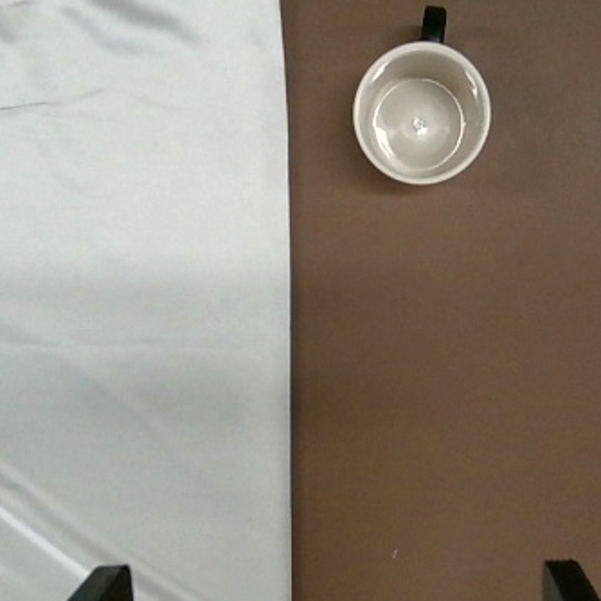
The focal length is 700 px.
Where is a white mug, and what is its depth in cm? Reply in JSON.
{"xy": [423, 96], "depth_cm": 55.3}
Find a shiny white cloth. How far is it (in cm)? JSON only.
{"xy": [47, 198], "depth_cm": 58.0}
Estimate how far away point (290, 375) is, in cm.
60.3
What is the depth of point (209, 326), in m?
0.596
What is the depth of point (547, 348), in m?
0.593
